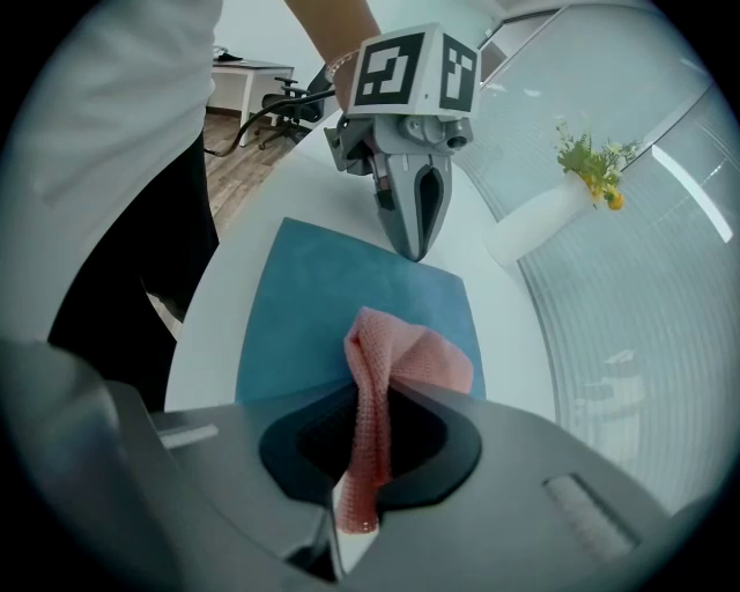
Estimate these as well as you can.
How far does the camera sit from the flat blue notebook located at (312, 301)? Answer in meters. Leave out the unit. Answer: 0.117
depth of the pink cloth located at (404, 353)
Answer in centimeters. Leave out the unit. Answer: 11.3
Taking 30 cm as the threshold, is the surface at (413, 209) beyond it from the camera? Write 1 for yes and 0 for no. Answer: 0
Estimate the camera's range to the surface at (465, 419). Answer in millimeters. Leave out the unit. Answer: 54
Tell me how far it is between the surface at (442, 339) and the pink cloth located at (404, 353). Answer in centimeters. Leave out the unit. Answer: 3.9
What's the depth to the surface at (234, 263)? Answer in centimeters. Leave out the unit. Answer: 10.8
